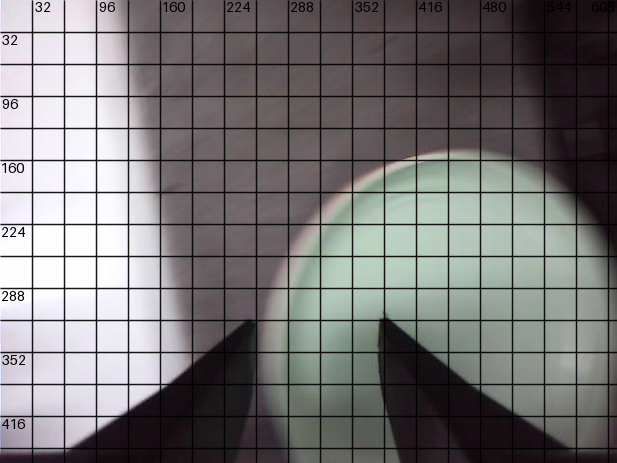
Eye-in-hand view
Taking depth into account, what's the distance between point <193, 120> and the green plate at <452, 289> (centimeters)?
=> about 17.4 cm
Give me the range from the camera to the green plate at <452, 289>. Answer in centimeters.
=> about 25.2 cm
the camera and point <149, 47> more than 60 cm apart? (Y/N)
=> N
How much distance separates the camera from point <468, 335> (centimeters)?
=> about 25.2 cm
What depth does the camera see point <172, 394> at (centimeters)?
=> about 8.3 cm
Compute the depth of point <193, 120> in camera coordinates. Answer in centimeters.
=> about 23.8 cm
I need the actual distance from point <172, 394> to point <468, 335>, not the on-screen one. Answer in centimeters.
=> about 20.7 cm
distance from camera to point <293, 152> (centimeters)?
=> about 24.7 cm
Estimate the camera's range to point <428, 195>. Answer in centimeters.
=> about 25.0 cm
